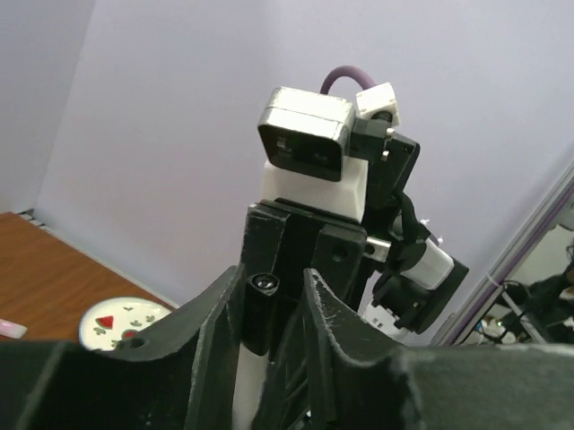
Please estimate how far the spot at [177, 103] lies from the spot at [15, 168]. Use cm. Number only.

40.0

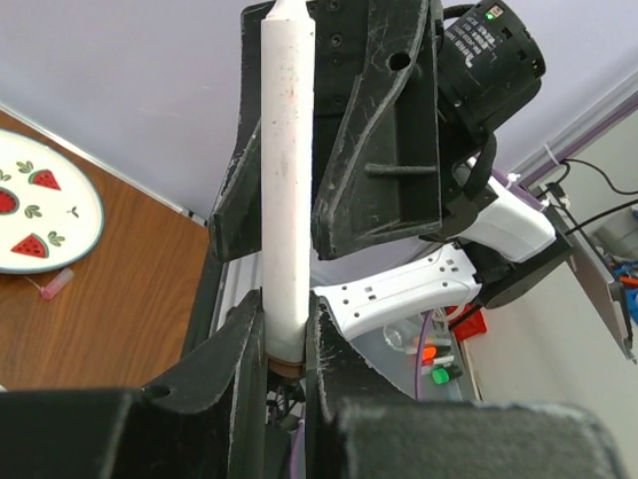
Please estimate how far the spot at [418, 288] lies from the spot at [118, 338]. Use cm. Number only.

33.4

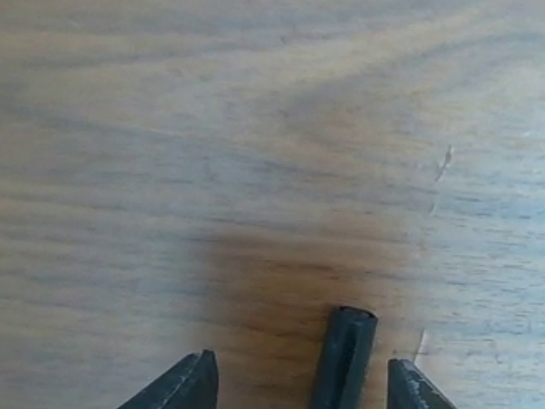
Please estimate how far the spot at [55, 45] lies from the spot at [441, 370]. Use cm. Number only.

12.3

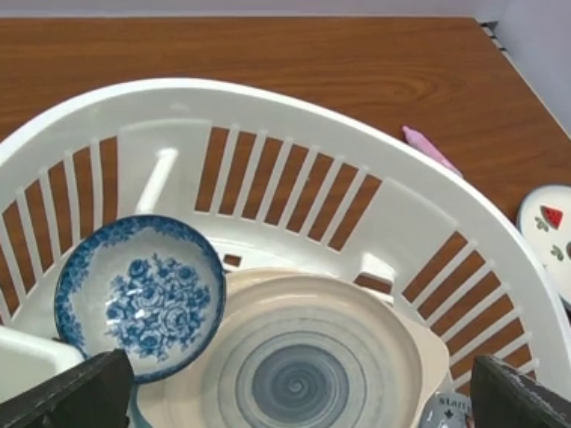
Please estimate how far the spot at [487, 140] lies from the spot at [306, 321]. Use cm. Number only.

44.7

